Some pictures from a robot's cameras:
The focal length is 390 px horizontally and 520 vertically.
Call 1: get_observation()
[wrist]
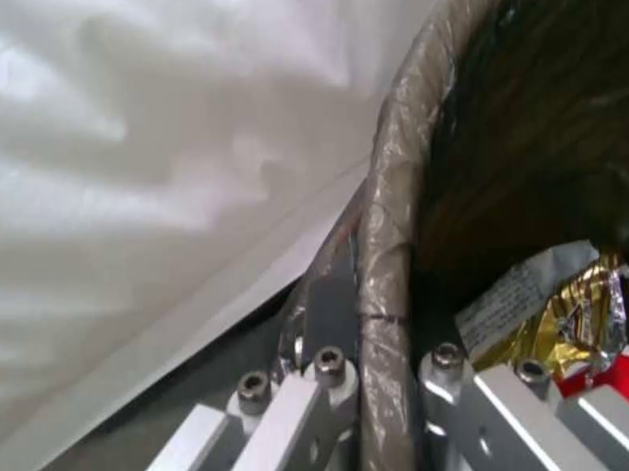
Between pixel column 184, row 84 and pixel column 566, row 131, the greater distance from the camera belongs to pixel column 184, row 84.
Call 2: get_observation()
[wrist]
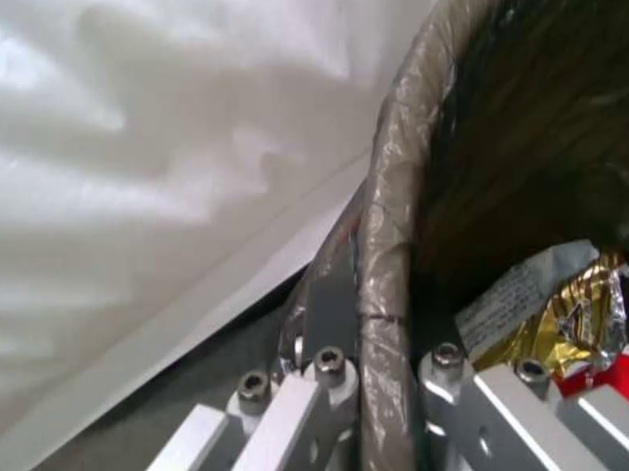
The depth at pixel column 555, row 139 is nineteen centimetres.
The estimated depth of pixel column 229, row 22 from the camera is twenty-one centimetres.
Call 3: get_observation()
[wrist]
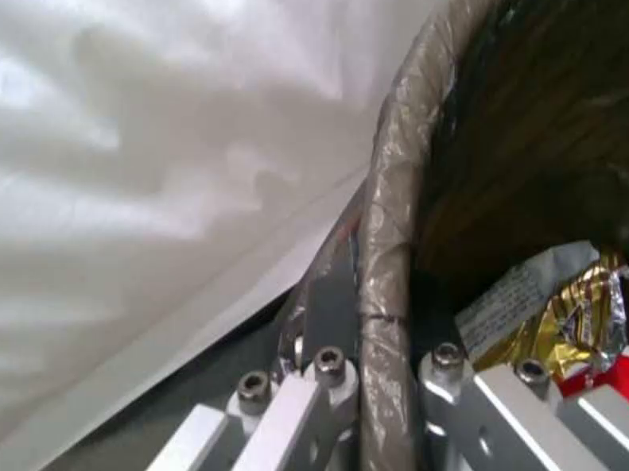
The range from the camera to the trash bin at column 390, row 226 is eleven centimetres.
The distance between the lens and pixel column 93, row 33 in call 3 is nineteen centimetres.
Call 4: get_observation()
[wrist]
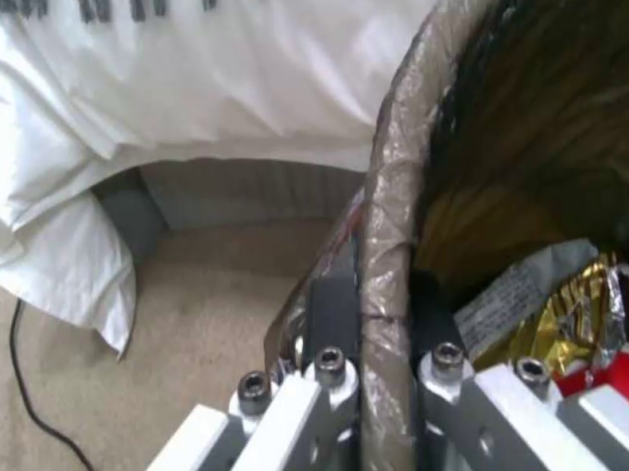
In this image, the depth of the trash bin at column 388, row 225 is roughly eleven centimetres.
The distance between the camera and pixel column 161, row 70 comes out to forty-six centimetres.
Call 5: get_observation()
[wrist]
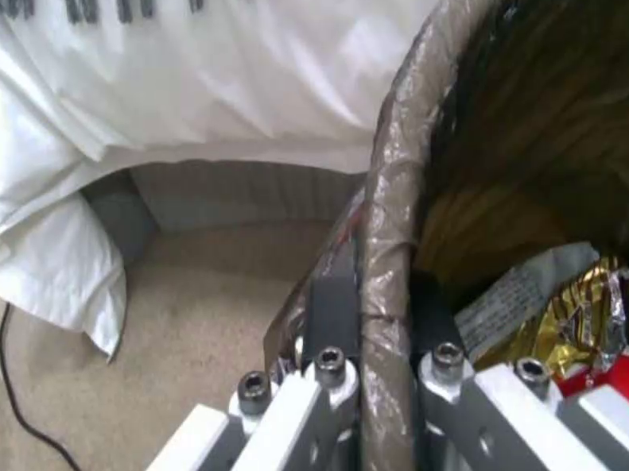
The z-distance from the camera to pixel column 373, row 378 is ten centimetres.
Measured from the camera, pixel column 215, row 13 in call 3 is twenty-one centimetres away.
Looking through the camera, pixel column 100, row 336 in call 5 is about sixty-six centimetres away.
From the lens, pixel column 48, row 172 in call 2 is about twenty-one centimetres away.
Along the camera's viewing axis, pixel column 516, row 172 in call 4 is twenty centimetres out.
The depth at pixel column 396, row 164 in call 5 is twelve centimetres.
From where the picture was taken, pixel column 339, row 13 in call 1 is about twenty-three centimetres away.
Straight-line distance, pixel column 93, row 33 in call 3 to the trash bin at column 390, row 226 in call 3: seventeen centimetres.
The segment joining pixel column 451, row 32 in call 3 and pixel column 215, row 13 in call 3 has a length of fourteen centimetres.
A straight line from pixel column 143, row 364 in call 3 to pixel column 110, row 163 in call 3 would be twelve centimetres long.
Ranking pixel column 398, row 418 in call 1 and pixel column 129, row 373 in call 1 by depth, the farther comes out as pixel column 129, row 373 in call 1.
